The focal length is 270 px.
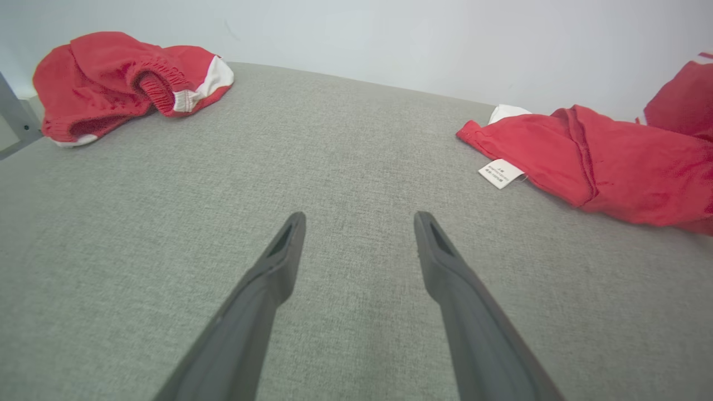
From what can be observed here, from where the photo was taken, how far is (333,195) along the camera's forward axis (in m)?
0.212

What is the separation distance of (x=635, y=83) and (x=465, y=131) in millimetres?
551

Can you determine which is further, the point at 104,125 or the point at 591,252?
the point at 104,125

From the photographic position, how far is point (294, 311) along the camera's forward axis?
156 mm

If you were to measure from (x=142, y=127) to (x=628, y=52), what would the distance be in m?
0.815

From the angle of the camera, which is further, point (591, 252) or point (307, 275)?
point (591, 252)

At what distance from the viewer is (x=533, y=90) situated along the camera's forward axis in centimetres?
56.6

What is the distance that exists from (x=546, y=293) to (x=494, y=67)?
21.18 inches

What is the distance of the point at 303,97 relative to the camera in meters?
0.336

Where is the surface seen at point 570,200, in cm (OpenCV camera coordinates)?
(17.8, -1.0, 22.2)

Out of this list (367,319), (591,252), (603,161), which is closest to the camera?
(367,319)

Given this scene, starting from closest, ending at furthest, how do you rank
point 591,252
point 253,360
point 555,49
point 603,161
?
point 253,360, point 591,252, point 603,161, point 555,49

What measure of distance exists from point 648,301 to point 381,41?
1.862 feet

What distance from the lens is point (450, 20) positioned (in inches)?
19.95

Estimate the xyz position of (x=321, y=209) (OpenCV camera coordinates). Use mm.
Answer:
(-27, -3, 203)

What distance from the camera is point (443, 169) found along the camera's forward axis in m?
0.250

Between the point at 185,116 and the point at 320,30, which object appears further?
the point at 320,30

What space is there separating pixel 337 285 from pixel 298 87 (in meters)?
0.296

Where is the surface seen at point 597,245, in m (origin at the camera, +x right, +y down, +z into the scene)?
(0.189, 0.025, 0.206)

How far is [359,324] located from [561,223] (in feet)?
0.613

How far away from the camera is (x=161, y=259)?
0.165 m

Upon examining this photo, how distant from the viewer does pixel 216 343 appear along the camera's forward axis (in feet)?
0.199

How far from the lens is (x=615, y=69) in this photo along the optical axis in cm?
51.8
